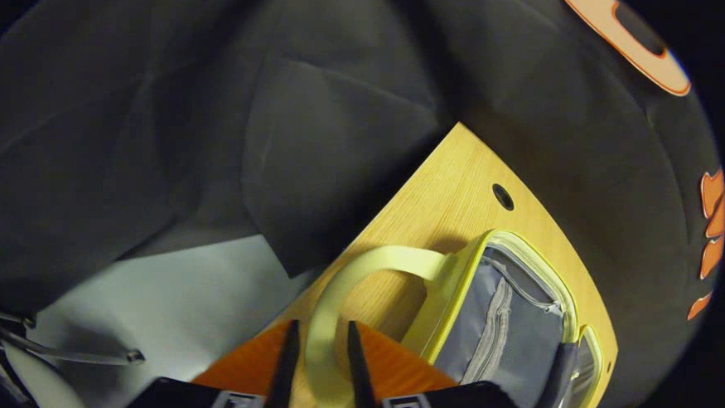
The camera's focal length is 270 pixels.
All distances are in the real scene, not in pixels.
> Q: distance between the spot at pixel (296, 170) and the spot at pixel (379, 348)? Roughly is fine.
21 in
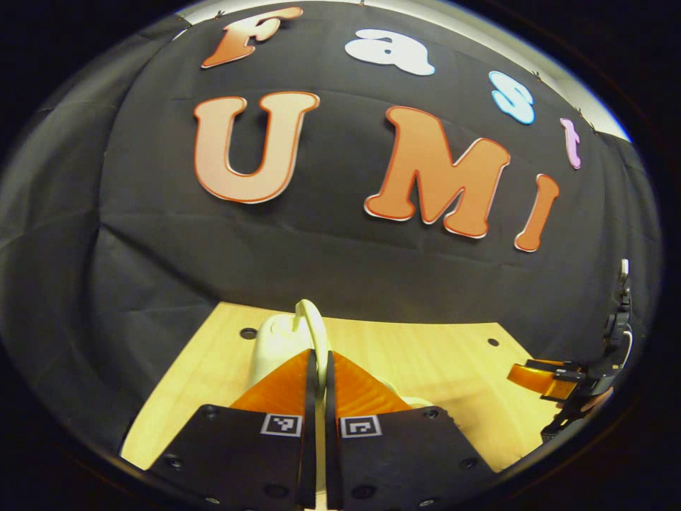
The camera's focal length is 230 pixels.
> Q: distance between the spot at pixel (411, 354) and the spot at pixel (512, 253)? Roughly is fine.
20 in
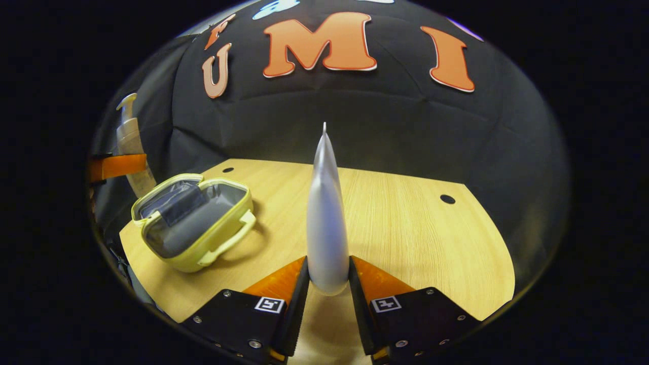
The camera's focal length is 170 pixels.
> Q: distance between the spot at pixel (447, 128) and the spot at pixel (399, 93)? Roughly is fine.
8 in
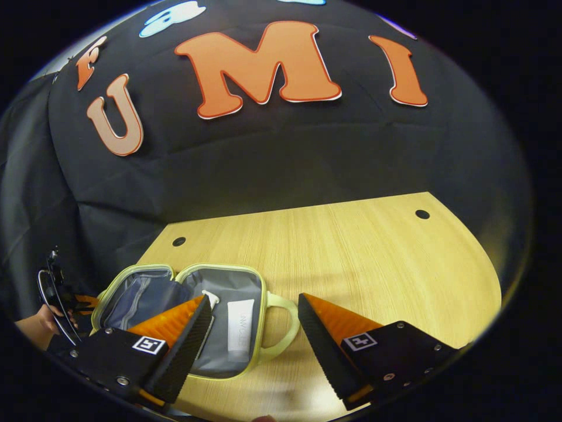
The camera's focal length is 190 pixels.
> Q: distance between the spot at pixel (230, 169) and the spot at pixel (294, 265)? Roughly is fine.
14 in
